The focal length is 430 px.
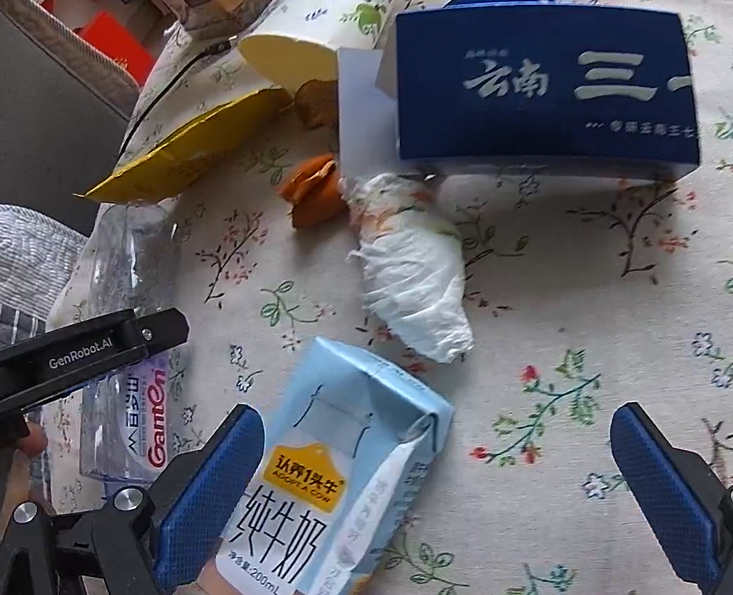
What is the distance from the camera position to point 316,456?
0.468 ft

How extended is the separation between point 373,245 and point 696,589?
0.183m

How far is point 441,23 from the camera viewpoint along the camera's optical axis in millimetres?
123

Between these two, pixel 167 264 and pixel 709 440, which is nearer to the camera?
pixel 709 440

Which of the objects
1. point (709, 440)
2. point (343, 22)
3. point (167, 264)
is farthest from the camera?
point (167, 264)

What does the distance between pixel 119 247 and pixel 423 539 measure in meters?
0.277

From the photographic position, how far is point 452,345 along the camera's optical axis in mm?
148

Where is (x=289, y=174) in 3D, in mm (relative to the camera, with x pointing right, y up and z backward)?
(-43, 66, -224)

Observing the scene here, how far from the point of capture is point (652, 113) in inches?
4.22

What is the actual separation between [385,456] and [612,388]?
84 mm

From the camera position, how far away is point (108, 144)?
0.383 m

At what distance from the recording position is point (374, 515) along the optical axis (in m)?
0.131

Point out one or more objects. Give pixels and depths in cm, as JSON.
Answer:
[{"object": "bottle", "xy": [128, 288], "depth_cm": 26.2}, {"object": "light blue milk carton", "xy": [329, 483], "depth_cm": 14.1}, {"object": "dark blue box", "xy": [543, 87], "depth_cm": 11.8}, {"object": "crumpled tissue", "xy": [419, 268], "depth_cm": 15.0}]

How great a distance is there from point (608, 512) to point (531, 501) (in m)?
0.029

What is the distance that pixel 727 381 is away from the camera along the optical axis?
112mm

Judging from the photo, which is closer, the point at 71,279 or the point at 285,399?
the point at 285,399

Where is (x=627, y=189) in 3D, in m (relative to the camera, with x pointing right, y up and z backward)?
(0.107, 0.045, -0.150)

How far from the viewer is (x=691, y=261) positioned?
129mm
